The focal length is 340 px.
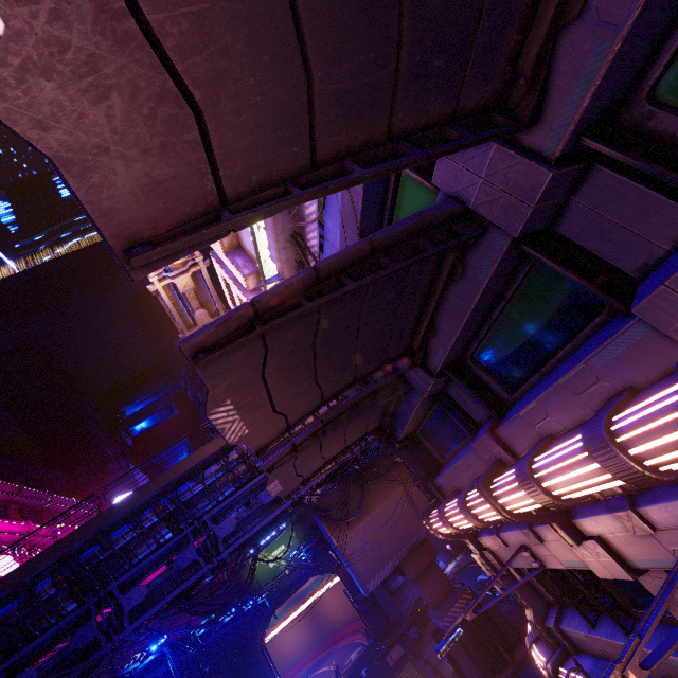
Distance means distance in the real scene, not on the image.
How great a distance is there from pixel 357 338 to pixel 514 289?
271 cm

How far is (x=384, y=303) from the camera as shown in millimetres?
5543

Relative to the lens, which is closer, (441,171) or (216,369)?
(216,369)

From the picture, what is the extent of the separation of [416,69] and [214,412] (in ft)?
14.1

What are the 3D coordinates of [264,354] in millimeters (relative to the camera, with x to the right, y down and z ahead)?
(-965, 198, 4379)

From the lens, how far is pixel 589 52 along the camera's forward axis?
9.96 feet

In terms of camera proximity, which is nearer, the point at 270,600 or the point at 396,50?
the point at 396,50

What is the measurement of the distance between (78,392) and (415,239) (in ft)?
265

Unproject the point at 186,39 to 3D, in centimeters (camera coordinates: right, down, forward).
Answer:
(-81, -159, 180)

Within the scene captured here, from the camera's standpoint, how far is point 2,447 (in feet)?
228

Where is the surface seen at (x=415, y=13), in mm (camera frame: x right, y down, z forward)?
(567, -2406, 2504)

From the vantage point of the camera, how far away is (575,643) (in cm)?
896

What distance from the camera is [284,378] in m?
5.20

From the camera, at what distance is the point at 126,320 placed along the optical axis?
6788 centimetres

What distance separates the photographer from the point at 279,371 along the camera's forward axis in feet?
16.2

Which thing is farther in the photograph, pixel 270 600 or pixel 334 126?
pixel 270 600

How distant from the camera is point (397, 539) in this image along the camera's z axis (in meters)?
23.3

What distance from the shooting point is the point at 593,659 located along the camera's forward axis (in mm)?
8484

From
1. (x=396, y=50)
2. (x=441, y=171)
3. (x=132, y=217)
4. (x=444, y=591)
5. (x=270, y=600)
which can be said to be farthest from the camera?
(x=270, y=600)

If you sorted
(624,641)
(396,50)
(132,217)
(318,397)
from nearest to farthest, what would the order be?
(132,217) < (396,50) < (318,397) < (624,641)

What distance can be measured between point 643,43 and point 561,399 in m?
4.28

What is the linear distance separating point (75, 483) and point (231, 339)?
74.6 m

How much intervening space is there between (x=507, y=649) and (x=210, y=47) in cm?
3031
